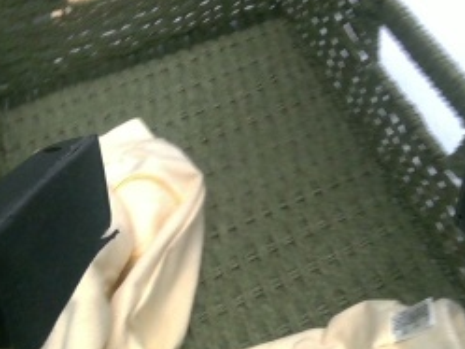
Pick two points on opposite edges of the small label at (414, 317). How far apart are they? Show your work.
Actual size: about 2.0 cm
Edges: (392, 330), (430, 309)
Size in pixels = sqrt((430 - 392)^2 + (330 - 309)^2) = 43 px
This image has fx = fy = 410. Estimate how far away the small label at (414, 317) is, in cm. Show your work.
Distance = focal length * actual size / size in pixels = 410 * 2.0 / 43 = 19.1 cm
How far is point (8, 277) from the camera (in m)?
0.063
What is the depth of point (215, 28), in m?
0.349
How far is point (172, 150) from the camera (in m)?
0.272
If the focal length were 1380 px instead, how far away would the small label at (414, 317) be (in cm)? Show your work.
Distance = focal length * actual size / size in pixels = 1380 * 2.0 / 43 = 64.2 cm
